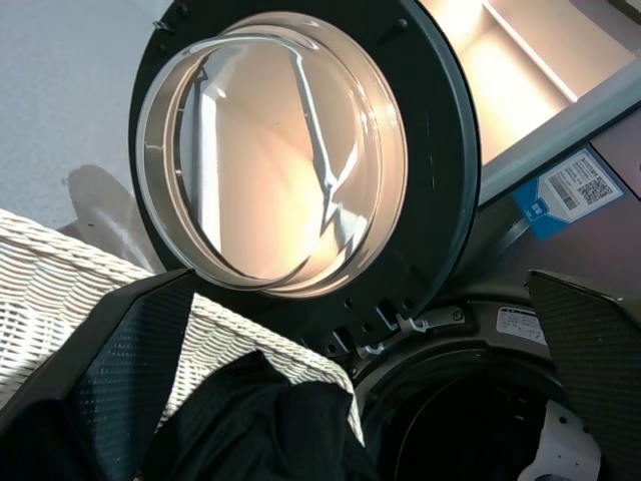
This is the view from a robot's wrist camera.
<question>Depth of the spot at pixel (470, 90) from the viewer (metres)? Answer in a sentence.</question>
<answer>The depth of the spot at pixel (470, 90) is 0.33 m.</answer>
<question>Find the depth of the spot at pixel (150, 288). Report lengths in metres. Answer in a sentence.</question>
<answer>Along the camera's viewing axis, the spot at pixel (150, 288) is 0.09 m out.</answer>
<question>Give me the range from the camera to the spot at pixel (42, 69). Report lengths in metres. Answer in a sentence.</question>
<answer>The spot at pixel (42, 69) lies at roughly 0.79 m from the camera.</answer>
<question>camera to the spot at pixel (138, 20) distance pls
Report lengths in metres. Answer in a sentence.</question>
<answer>Along the camera's viewing axis, the spot at pixel (138, 20) is 1.12 m out.</answer>
